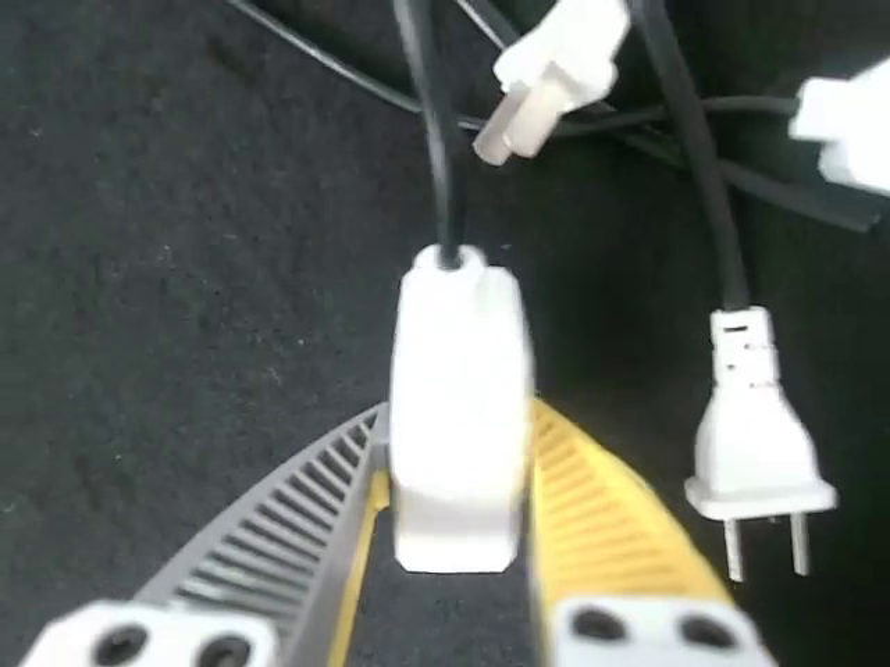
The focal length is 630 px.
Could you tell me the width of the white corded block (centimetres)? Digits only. 2.2
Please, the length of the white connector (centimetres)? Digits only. 5.7
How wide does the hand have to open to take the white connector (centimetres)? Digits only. 2.2
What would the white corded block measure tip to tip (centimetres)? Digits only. 5.6
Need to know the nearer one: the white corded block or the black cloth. white corded block
